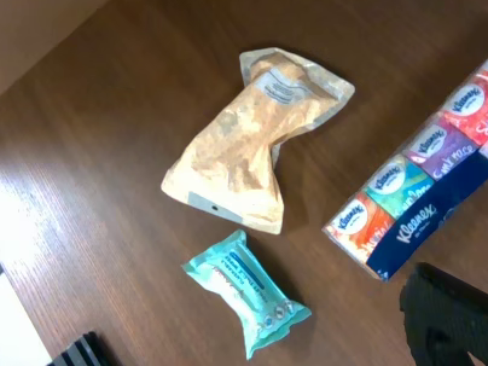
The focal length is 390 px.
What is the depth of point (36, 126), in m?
0.548
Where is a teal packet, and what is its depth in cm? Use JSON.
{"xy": [225, 268], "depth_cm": 40.8}
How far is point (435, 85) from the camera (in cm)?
44.4
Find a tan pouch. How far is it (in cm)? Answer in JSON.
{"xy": [219, 179], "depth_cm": 44.8}
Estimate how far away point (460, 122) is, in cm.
37.8
